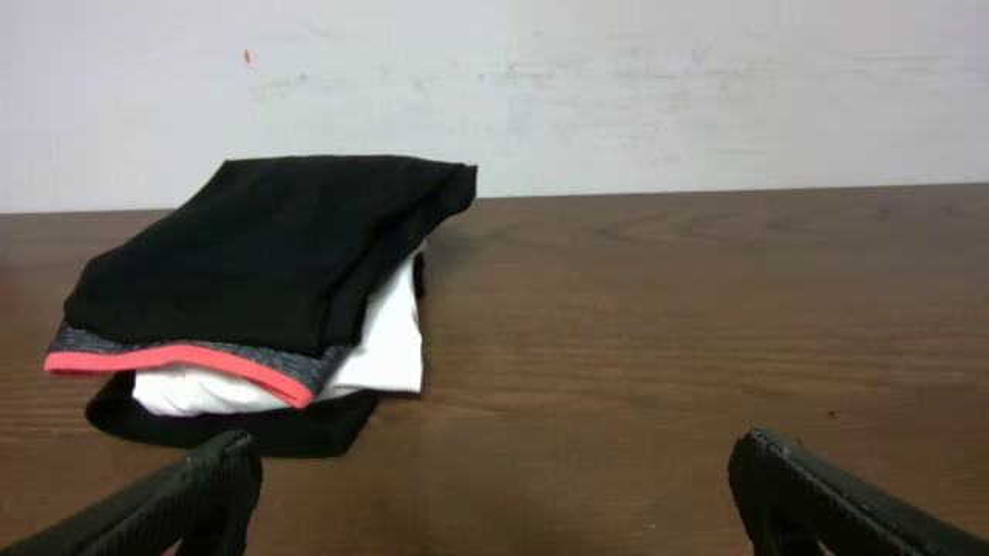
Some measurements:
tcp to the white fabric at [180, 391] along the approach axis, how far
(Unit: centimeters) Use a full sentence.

For the fingertips to be even with the white fabric at [180, 391], the arm must advance 16 centimeters.

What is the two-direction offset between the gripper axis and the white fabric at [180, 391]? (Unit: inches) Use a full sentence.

The sideways and vertical offset from the gripper's axis to the white fabric at [180, 391] is 7 inches left and 4 inches down.

